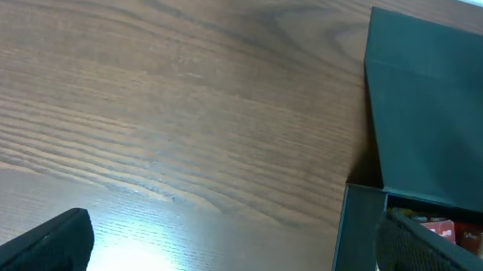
1. Which direction, left or right, aligns the end effector with the lid seen at (454, 163)?
right
2. By how much should the gripper move forward to bring its tips level with the lid seen at (454, 163), in metres?
0.217 m
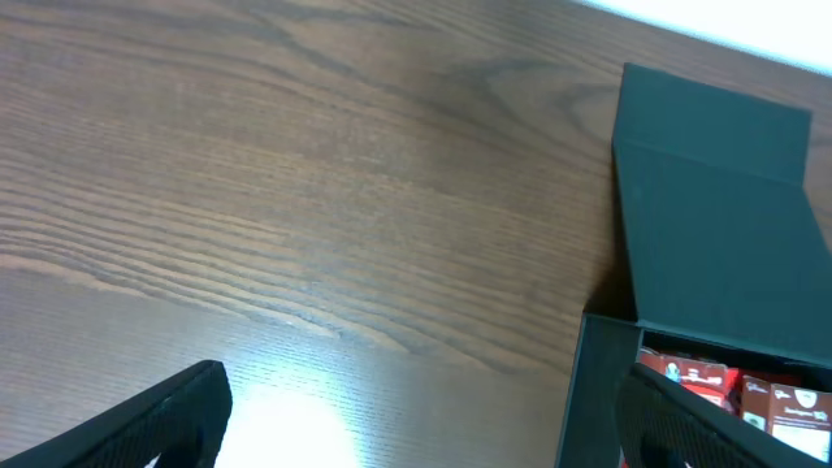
3. Which direction, left or right, aligns the end effector with the lid seen at (726, 246)?
right
4. By how much should the gripper move forward to bring its tips level with the lid seen at (726, 246), in metres?
0.243 m
